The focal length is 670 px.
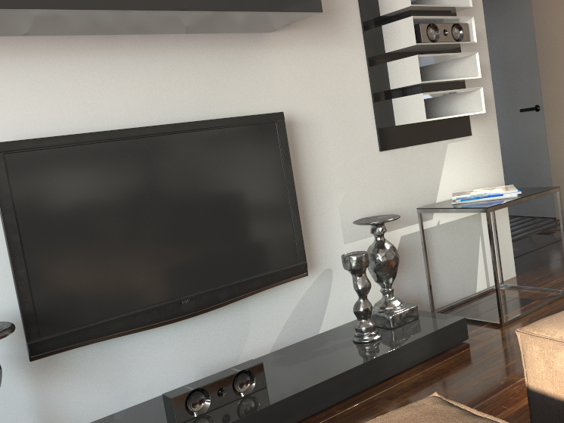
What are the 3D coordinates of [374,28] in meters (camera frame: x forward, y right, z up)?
(3.20, 0.45, 0.89)

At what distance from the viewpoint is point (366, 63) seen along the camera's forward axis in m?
3.19

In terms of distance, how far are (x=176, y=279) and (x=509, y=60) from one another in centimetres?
430

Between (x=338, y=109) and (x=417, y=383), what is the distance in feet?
4.25

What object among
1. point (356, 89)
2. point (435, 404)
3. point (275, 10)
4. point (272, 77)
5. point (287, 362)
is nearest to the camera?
point (435, 404)

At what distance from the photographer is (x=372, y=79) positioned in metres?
3.19

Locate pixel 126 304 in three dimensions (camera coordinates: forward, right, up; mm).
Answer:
(2390, -532, -321)

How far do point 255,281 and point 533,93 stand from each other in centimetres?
386

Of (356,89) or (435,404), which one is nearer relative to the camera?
(435,404)

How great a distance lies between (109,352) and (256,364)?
1.73 feet

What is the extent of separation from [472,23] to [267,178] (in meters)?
1.45

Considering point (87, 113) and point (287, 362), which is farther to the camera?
point (287, 362)

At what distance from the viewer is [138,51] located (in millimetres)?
2557

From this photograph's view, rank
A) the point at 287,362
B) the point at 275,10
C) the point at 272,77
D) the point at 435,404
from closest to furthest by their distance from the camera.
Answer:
the point at 435,404
the point at 275,10
the point at 287,362
the point at 272,77

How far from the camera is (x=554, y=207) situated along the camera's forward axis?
554cm

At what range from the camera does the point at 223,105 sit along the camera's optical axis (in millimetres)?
2756

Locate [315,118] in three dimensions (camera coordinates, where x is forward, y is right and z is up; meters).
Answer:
(3.01, 0.15, 0.42)

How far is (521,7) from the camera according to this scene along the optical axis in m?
5.47

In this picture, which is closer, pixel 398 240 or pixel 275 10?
pixel 275 10

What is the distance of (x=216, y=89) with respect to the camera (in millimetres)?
2737

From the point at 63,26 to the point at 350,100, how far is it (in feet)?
4.41

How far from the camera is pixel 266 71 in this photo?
9.42 feet

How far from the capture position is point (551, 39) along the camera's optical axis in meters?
5.18
